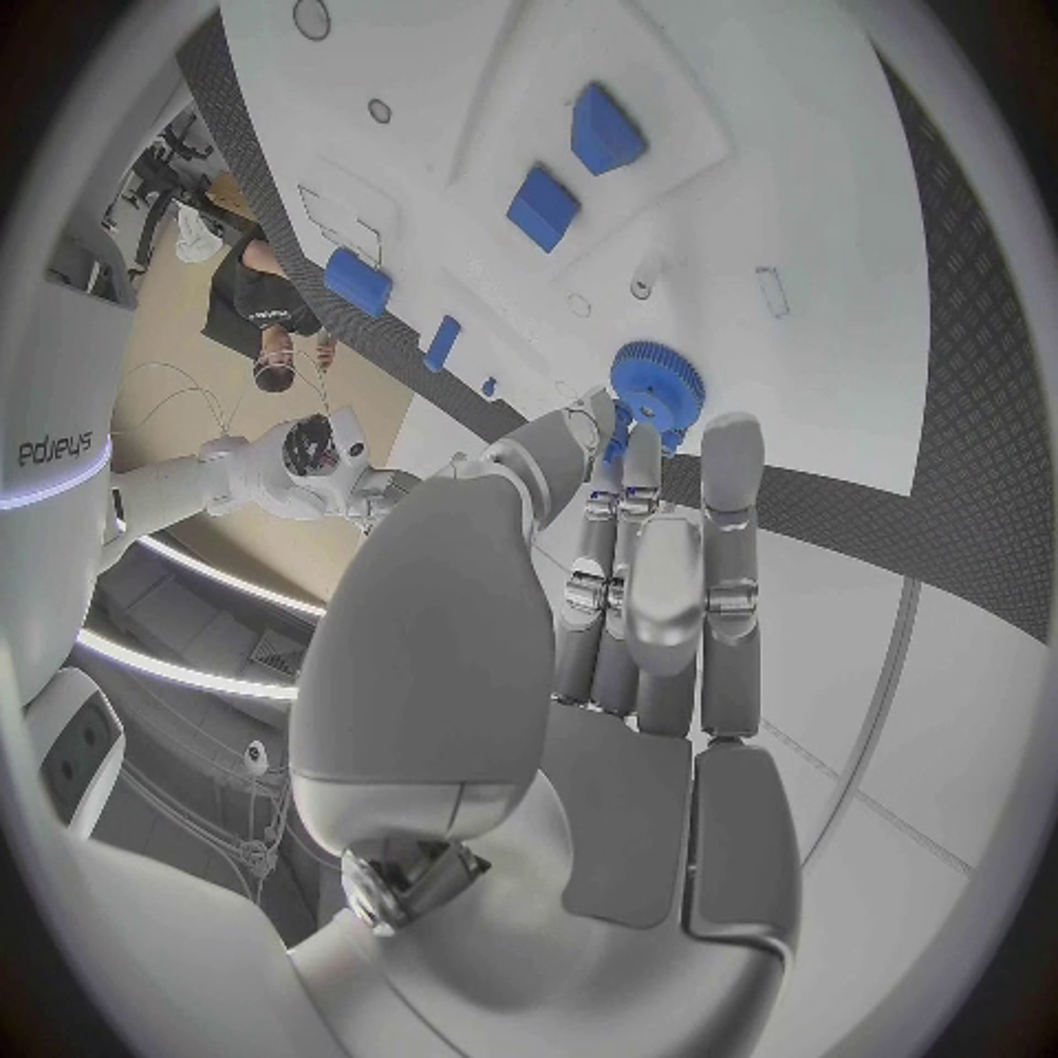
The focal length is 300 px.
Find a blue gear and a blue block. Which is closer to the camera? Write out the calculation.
Blue gear: at (662, 391), depth: about 15.8 cm
Blue block: at (541, 208), depth: about 8.3 cm
Comparison: 8.3 < 15.8
Closer: blue block
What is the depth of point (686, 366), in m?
0.141
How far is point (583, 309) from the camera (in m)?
0.156
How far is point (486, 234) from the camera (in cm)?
13.2
